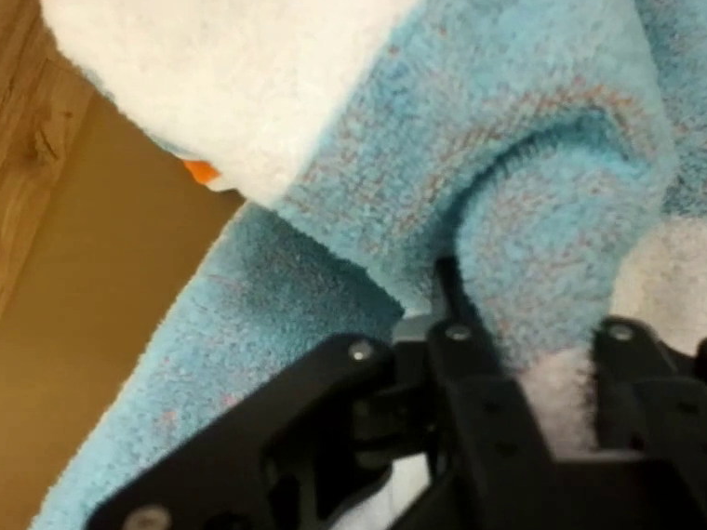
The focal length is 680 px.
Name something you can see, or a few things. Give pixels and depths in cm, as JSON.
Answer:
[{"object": "cloth", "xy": [526, 64], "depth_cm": 13.7}]

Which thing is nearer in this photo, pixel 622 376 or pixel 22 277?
pixel 622 376

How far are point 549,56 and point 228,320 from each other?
110mm

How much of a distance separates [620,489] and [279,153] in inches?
3.65

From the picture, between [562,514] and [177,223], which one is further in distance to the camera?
[177,223]

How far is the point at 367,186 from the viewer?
146 mm

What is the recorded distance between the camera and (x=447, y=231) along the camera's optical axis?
0.504 ft

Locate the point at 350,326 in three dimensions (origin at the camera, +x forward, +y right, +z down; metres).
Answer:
(0.194, -0.001, 0.017)

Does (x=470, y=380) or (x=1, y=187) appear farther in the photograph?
(x=1, y=187)

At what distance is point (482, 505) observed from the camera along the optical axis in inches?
3.02

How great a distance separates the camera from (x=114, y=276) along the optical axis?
334 mm

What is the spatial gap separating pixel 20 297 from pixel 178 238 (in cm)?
9.7

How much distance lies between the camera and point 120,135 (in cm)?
32.8

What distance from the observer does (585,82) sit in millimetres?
136

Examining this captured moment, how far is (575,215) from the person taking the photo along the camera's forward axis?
0.451 feet

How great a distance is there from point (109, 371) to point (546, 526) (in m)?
0.304

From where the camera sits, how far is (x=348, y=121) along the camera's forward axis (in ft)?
0.468

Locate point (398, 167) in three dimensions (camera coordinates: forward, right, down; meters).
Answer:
(0.144, 0.010, -0.021)
